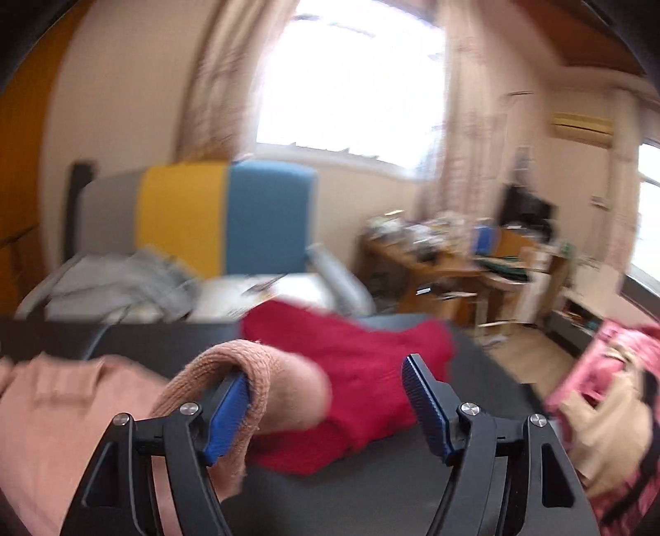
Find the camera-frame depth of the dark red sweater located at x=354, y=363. approximately 36.4 centimetres
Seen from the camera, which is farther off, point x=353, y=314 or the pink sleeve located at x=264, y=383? point x=353, y=314
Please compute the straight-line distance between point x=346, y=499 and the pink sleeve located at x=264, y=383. approximately 23.3 centimetres
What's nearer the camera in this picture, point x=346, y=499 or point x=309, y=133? point x=346, y=499
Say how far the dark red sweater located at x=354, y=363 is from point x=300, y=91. approximately 138.8 centimetres
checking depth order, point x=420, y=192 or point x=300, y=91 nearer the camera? point x=300, y=91
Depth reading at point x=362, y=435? approximately 27.0 centimetres
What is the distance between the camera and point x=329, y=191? approximately 130.2 centimetres
